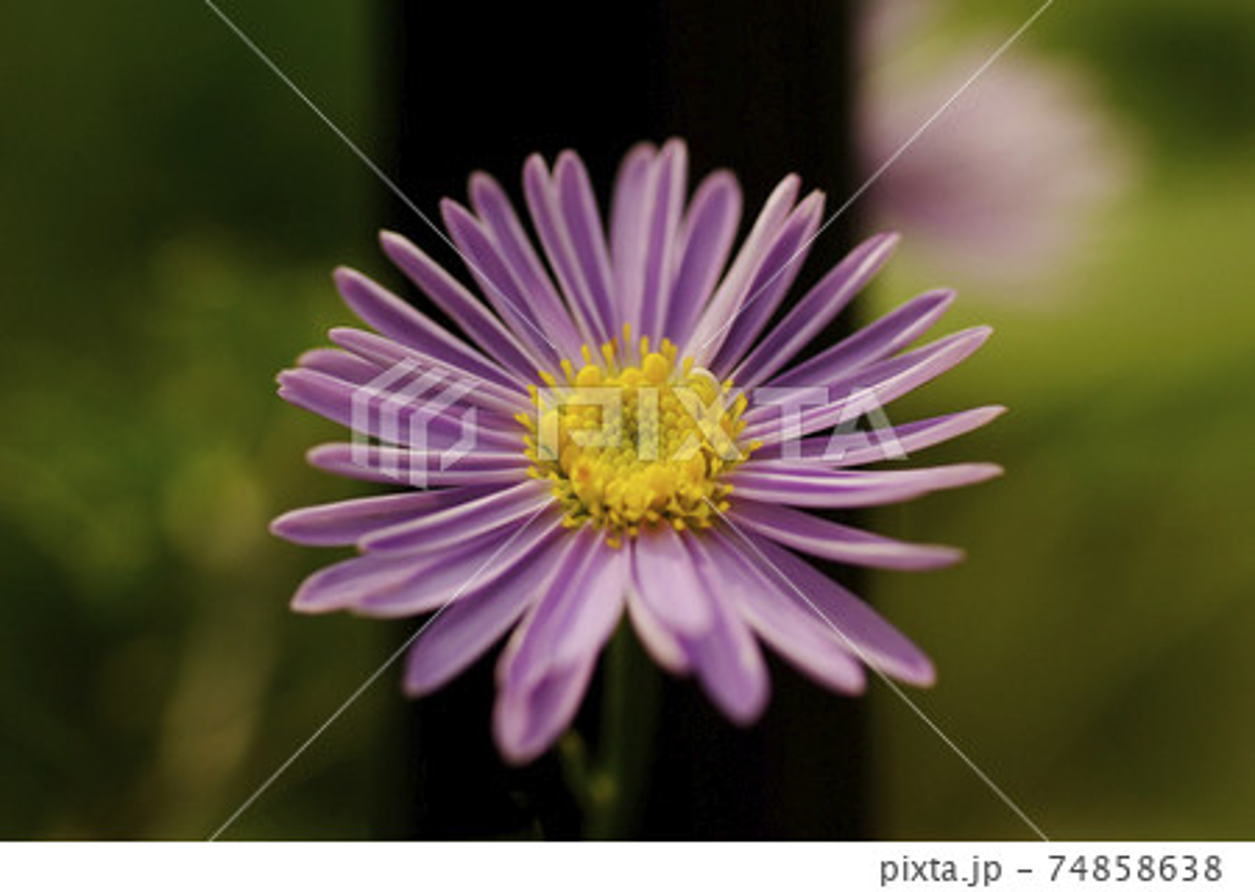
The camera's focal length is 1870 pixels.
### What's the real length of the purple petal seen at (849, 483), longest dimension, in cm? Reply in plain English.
The overall length of the purple petal seen at (849, 483) works out to 1.2 cm.

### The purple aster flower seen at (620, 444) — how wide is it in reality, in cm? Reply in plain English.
The true width of the purple aster flower seen at (620, 444) is 3.3 cm.

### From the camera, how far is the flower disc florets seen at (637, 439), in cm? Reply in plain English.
The camera sees the flower disc florets seen at (637, 439) at a depth of 9.2 cm.

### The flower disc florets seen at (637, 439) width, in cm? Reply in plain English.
The real width of the flower disc florets seen at (637, 439) is roughly 1.1 cm.

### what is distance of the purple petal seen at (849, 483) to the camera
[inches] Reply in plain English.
In camera coordinates, the purple petal seen at (849, 483) has a depth of 3.4 in.

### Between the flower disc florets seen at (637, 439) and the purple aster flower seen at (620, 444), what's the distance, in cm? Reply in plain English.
A straight line from the flower disc florets seen at (637, 439) to the purple aster flower seen at (620, 444) would be 0.1 cm long.

